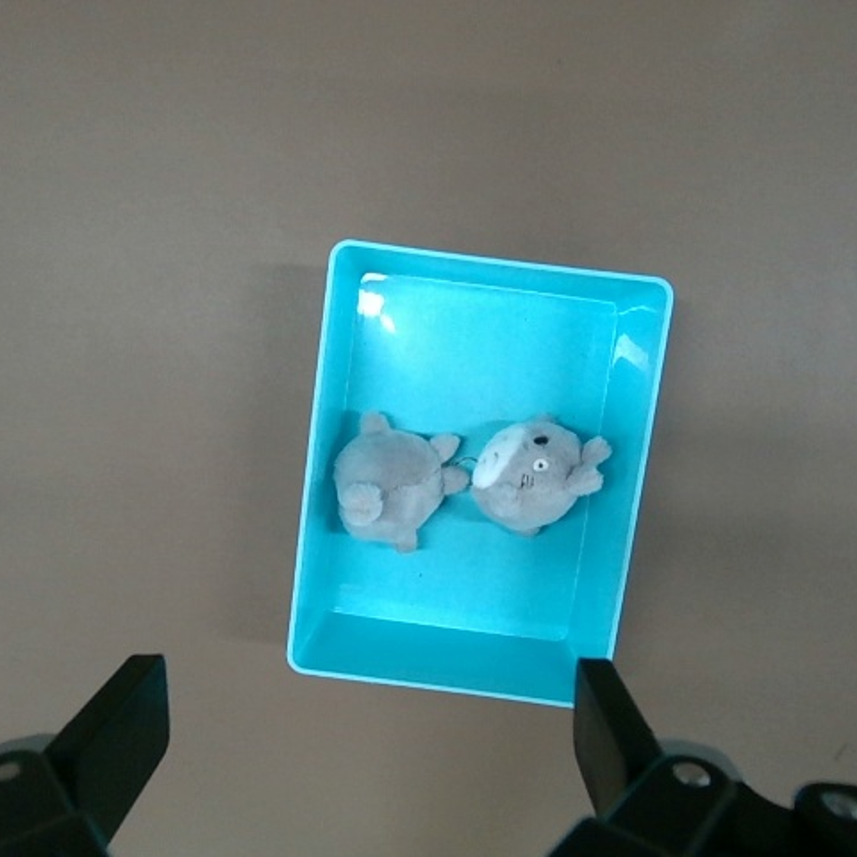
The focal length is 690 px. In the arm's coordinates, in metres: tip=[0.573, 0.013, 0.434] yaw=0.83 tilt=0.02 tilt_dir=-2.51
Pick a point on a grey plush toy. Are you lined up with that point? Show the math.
Grey plush toy: at (391, 474)
Where the gripper would land: (412, 475)
Offset right in the image ≈ -0.016 m
Offset up in the image ≈ 0.001 m
Image right, in the arm's axes = (cos(yaw), sin(yaw)) = (cos(0.83), sin(0.83)) = (0.675, 0.738)
Image up, in the arm's axes = (-sin(yaw), cos(yaw)) = (-0.738, 0.675)
Move = offset right · image right + offset up · image up = -0.016 · (0.675, 0.738) + 0.001 · (-0.738, 0.675) = (-0.012, -0.011) m
Target = tip + move = (0.573, 0.013) + (-0.012, -0.011) = (0.561, 0.002) m
Length of the move = √((-0.012)² + (-0.011)²) = 0.016 m
Lined up (within 0.02 m)? 0.016 < 0.02, so yes
